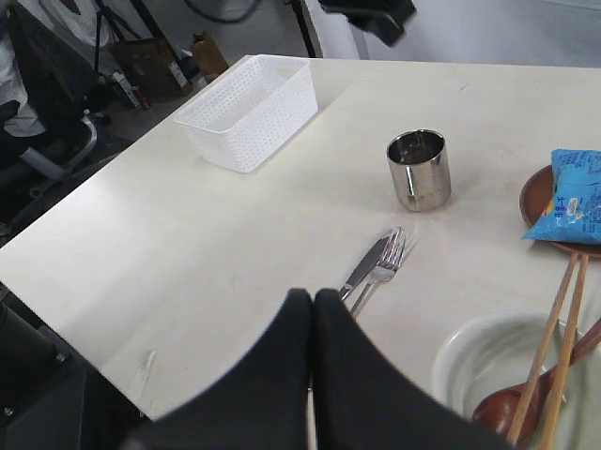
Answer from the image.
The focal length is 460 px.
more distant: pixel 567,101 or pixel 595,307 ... Pixel 567,101.
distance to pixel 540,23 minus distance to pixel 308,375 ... 89 cm.
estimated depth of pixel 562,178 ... 47 cm.
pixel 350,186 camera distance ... 64 cm.
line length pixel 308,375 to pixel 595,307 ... 43 cm.
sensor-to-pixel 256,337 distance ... 51 cm.
